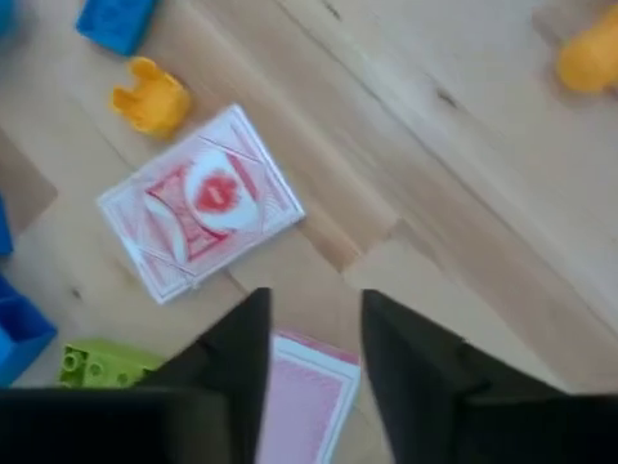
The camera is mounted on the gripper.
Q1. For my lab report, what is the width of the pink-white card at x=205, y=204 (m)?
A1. About 0.090 meters across.

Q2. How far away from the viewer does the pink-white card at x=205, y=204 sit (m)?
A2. Close to 0.214 meters.

